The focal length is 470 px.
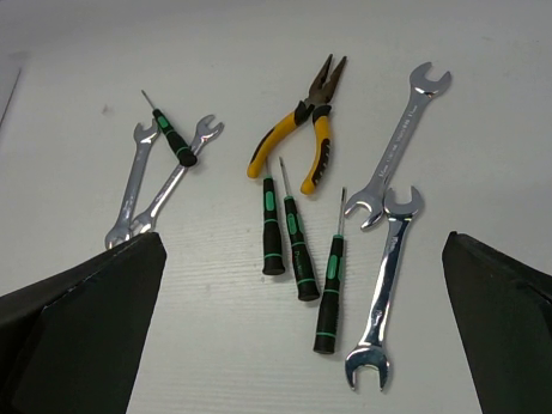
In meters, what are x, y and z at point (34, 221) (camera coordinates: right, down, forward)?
(-0.266, 0.016, 0.532)

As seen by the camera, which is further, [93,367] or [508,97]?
[508,97]

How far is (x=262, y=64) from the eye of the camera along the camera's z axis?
52.1cm

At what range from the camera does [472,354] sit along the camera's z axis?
0.124 metres

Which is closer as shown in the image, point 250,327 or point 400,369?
point 400,369

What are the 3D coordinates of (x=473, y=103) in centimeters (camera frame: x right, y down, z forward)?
(18.2, -9.5, 42.0)

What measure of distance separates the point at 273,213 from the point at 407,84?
0.183m

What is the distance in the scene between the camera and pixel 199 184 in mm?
481

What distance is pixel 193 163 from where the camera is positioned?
1.579 ft

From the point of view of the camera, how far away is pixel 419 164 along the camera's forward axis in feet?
1.358

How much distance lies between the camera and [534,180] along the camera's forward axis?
1.233ft

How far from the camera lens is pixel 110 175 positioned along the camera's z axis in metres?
0.524

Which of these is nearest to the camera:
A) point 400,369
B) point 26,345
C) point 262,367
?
point 26,345

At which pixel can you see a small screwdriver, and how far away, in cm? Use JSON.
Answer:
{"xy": [170, 132], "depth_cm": 50.2}

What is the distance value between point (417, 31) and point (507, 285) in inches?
17.09

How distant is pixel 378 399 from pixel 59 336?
0.308m

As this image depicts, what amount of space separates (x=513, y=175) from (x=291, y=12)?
1.027ft

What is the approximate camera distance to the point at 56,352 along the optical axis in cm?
9.2
